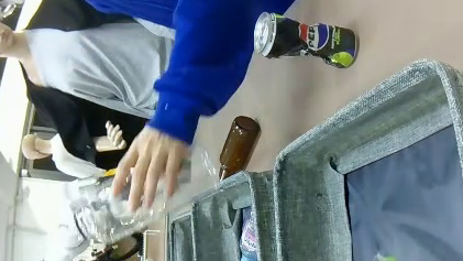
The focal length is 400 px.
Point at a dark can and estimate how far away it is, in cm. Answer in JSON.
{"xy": [282, 36], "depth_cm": 46.8}
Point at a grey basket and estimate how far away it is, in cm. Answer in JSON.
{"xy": [428, 98], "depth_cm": 34.4}
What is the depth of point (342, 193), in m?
0.497
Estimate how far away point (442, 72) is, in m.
0.264
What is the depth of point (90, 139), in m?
1.280
